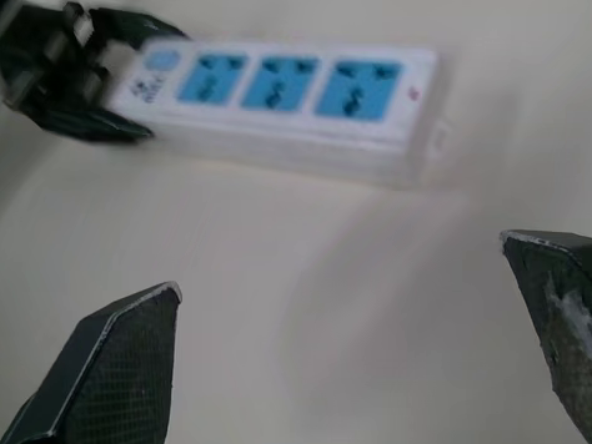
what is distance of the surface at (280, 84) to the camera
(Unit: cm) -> 24.0 cm
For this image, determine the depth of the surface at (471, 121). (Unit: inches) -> 8.7 in
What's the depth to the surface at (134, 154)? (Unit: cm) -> 29.1 cm
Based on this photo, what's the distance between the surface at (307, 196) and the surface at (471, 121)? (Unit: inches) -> 3.2 in
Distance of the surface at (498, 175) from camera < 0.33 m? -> Yes
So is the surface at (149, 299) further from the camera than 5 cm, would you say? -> Yes
